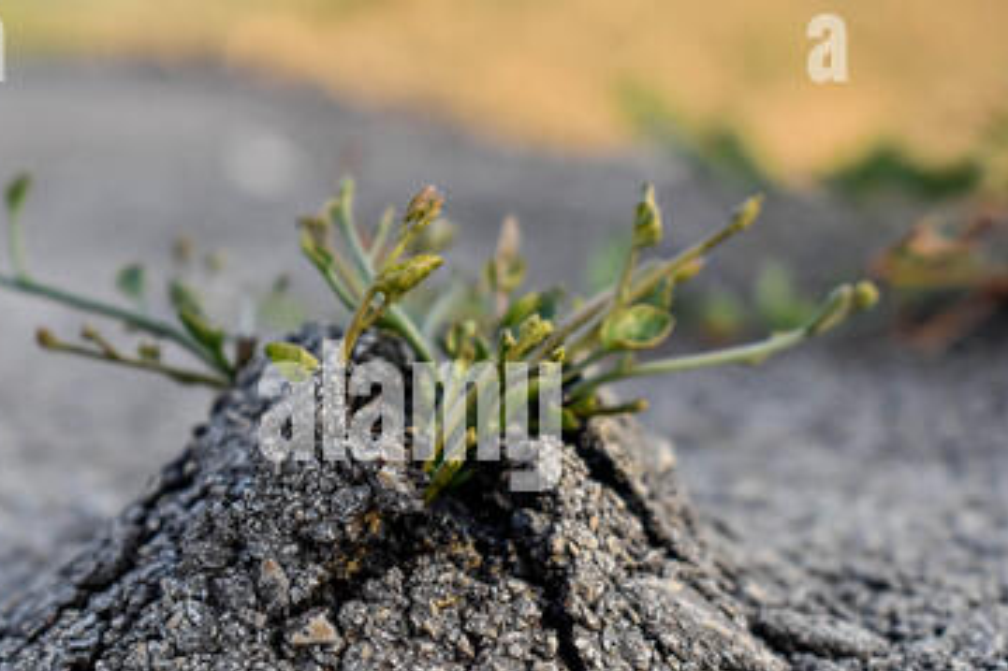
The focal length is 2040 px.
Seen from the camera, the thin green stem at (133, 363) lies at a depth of 35.7 cm.
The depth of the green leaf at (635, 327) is 32.6 cm.
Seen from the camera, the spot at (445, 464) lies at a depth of 32.4 cm.
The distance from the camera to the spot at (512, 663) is 32.4 cm.
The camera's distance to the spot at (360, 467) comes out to 33.0 cm.
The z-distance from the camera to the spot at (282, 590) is 32.6 cm.
